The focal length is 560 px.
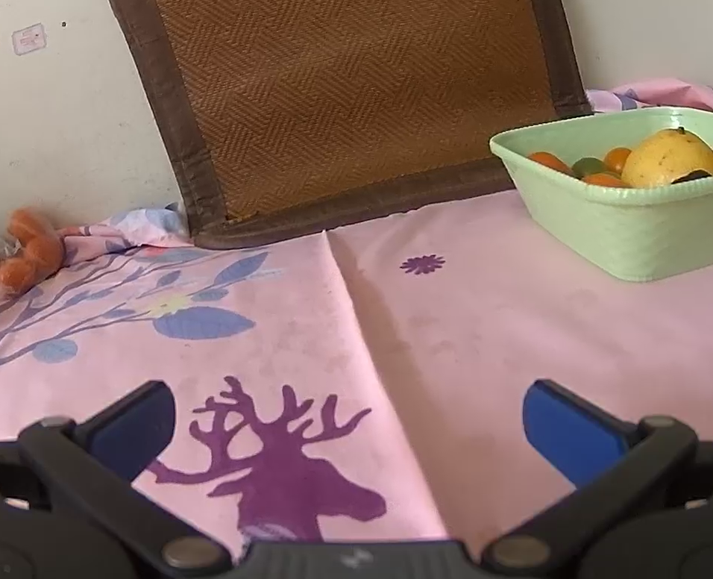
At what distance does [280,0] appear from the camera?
427 millimetres

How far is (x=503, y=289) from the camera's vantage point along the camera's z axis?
10.81 inches

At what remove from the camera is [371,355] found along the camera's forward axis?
0.245 metres

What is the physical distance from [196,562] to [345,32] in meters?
0.459

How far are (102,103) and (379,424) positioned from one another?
0.412 metres

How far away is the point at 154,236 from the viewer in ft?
1.522

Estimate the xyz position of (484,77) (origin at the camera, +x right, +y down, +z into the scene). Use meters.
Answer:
(0.116, -0.190, 0.468)

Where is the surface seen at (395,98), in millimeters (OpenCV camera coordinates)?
(35, -168, 471)

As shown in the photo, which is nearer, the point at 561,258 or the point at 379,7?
the point at 561,258

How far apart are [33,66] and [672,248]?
52.6 centimetres

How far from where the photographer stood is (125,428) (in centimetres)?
10.8

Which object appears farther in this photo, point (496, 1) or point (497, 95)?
point (497, 95)

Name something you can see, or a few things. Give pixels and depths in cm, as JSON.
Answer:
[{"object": "brown woven square mat", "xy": [342, 41], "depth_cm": 44.5}, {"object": "pink printed cloth", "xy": [491, 326], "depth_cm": 24.7}]

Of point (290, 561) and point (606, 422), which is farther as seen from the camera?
point (606, 422)

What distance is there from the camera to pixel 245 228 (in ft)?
1.428

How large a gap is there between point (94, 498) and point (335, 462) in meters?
0.128

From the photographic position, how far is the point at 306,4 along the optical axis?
0.431m

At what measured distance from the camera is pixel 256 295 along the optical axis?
12.88 inches
